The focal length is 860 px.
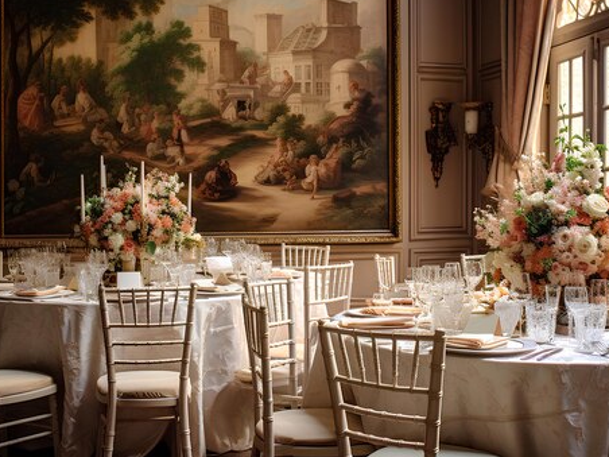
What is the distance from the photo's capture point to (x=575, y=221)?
3.43 meters

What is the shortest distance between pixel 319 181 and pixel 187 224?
265 cm

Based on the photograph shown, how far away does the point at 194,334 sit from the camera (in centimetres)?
470

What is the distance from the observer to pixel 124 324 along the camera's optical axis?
4299mm

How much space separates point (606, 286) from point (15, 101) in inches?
232

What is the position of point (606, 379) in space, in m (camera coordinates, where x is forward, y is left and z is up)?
(2.89, -1.03, -0.52)

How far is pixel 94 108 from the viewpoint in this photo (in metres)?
7.69

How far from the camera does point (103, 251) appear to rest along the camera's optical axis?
17.0ft

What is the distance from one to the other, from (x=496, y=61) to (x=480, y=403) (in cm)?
535

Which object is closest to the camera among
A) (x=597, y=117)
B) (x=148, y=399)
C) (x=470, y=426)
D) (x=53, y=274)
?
(x=470, y=426)

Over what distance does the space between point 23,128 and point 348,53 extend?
9.82 ft

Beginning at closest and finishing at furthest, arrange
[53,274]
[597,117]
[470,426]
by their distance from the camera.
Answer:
[470,426]
[53,274]
[597,117]

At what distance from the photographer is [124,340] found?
4809 mm

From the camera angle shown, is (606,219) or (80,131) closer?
(606,219)

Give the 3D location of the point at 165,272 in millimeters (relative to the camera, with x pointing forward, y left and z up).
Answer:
(5371, 865, -276)

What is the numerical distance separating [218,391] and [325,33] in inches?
160

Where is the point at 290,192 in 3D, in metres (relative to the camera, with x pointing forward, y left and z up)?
(7.84, 0.13, 0.33)

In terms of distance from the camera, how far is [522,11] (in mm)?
7233

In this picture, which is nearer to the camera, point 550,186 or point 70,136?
point 550,186

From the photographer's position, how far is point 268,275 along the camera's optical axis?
5.63m

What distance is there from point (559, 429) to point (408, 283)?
4.30 feet

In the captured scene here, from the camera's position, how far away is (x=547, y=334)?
326cm

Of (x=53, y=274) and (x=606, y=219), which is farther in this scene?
(x=53, y=274)
